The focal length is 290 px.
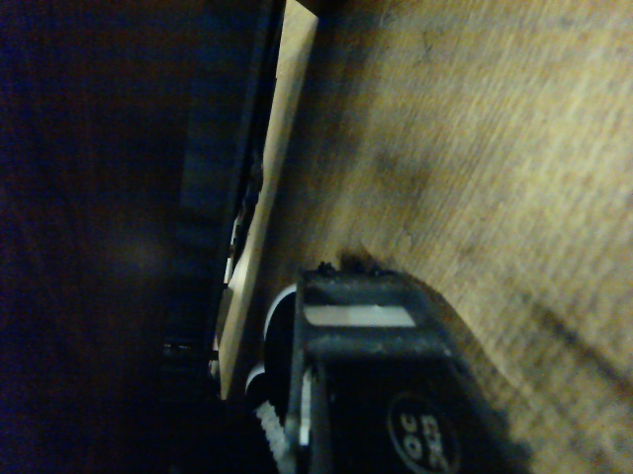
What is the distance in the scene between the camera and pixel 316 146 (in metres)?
0.180

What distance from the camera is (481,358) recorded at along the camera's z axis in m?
0.060

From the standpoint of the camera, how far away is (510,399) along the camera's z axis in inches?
2.10

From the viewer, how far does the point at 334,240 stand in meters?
0.135

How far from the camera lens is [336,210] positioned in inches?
5.38

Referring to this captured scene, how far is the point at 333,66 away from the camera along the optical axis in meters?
0.172

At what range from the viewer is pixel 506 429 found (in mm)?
54
